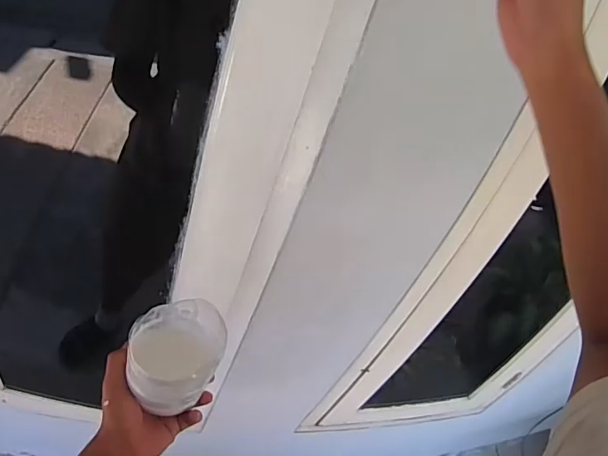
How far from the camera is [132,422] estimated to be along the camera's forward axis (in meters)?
0.465

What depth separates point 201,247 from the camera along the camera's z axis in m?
0.644

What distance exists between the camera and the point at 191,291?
70.3 centimetres

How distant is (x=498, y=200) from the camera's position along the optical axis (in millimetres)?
721

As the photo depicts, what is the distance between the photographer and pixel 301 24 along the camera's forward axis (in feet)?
1.462

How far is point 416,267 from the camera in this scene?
2.610 feet

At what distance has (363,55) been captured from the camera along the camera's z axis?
50.3 centimetres

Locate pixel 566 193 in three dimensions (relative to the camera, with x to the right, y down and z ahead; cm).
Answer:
(20.2, -1.7, 35.7)

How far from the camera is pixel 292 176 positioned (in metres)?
0.618

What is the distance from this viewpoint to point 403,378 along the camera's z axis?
6.802 feet
